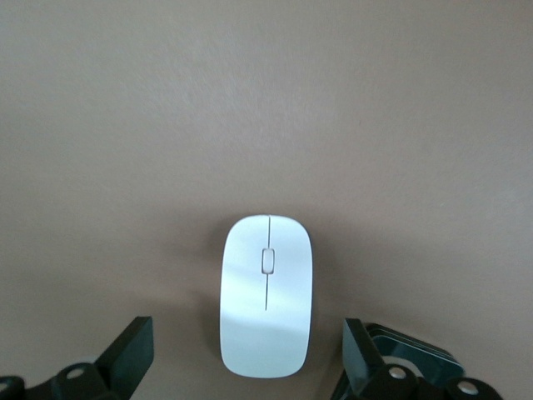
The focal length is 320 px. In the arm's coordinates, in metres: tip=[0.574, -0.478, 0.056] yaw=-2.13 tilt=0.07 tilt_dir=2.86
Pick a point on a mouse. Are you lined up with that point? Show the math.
Mouse: at (267, 260)
Where the gripper would land: (251, 291)
Error right in the image ≈ 0.010 m
Error up in the image ≈ 0.019 m
Image right, in the arm's axes = (cos(yaw), sin(yaw)) = (cos(-2.13), sin(-2.13)) = (-0.531, -0.848)
Image up, in the arm's axes = (-sin(yaw), cos(yaw)) = (0.848, -0.531)
Move = error right × image right + error up × image up = 0.010 × (-0.531, -0.848) + 0.019 × (0.848, -0.531) = (0.011, -0.019) m
Target = tip + move = (0.574, -0.478) + (0.011, -0.019) = (0.585, -0.497) m
Length of the move = √(0.011² + (-0.019)²) = 0.022 m
Lined up (within 0.02 m)? 0.022 ≥ 0.02, so no
